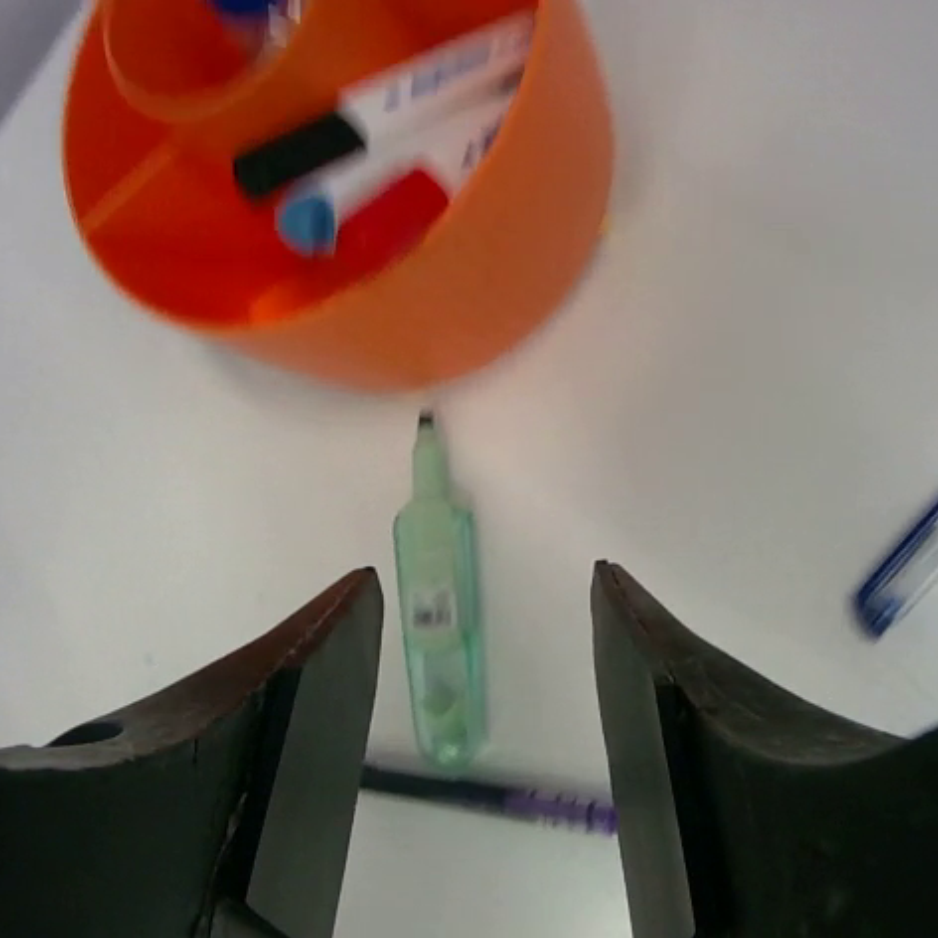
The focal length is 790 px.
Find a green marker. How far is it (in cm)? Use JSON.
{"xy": [436, 557], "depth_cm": 25.3}
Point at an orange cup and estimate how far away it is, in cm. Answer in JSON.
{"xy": [165, 223], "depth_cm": 22.1}
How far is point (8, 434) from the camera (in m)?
0.352
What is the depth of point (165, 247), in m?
0.225
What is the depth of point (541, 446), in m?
0.257
